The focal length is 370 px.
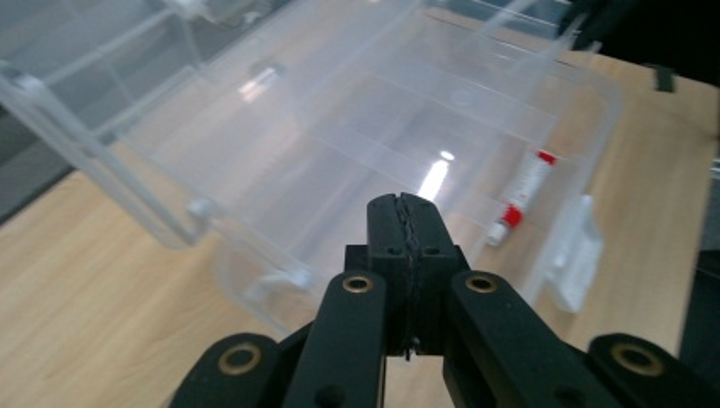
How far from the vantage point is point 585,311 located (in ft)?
0.998

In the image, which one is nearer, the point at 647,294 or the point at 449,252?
the point at 449,252

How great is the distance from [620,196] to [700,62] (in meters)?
0.265

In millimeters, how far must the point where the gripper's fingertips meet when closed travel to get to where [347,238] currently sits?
243

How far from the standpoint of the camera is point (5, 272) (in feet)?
1.202

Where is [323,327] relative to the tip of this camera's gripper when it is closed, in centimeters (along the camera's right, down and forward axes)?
(-1.6, 1.3, -5.2)

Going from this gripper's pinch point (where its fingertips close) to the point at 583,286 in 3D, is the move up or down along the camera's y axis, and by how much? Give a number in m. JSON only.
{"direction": "down", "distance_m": 0.051}

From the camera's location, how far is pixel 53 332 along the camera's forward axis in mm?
328

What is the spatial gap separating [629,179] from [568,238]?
0.194 metres

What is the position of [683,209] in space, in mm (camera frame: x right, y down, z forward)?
(305, 5, 345)

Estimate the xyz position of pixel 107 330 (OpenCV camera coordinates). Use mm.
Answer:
(-225, 112, 325)

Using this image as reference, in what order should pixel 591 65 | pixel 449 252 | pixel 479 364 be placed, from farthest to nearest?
pixel 591 65, pixel 449 252, pixel 479 364

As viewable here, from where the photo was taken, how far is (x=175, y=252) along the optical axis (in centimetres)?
36.6

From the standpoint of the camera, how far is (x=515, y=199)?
34.3 centimetres

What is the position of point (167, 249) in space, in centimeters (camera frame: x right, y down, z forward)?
(-19.4, 4.5, 36.9)

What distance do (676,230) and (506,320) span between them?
382 millimetres

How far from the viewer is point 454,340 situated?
74 mm

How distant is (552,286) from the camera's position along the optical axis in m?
0.239

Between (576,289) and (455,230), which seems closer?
(576,289)

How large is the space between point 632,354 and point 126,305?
38.8 cm

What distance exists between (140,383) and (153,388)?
13 millimetres

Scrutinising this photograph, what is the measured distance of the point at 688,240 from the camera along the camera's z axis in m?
0.329

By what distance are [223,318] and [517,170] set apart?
319 mm

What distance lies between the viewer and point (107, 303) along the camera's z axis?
34.0 cm

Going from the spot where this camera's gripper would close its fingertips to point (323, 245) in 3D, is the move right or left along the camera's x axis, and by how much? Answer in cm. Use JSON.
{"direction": "left", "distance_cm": 4.5}

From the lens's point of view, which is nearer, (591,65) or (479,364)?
(479,364)

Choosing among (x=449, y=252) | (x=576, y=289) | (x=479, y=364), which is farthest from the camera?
(x=576, y=289)
